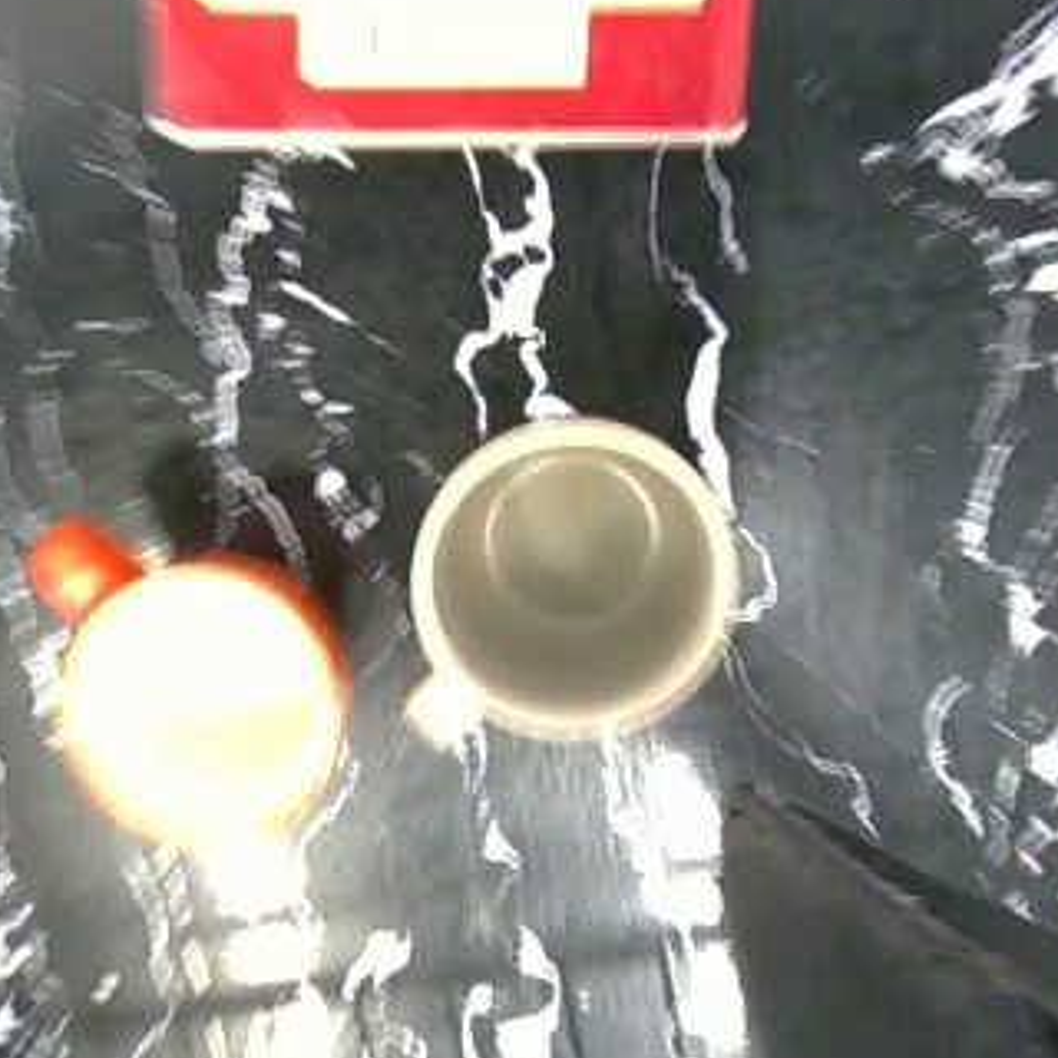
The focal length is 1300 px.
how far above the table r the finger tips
I'd estimate 18.5 cm.
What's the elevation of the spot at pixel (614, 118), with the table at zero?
Its height is 1.6 cm.
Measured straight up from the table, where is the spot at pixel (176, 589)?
It's 5.5 cm up.
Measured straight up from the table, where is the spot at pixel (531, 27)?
It's 1.6 cm up.
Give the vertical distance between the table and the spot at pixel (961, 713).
Its height is 0.0 cm.
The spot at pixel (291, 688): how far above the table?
Its height is 5.4 cm.
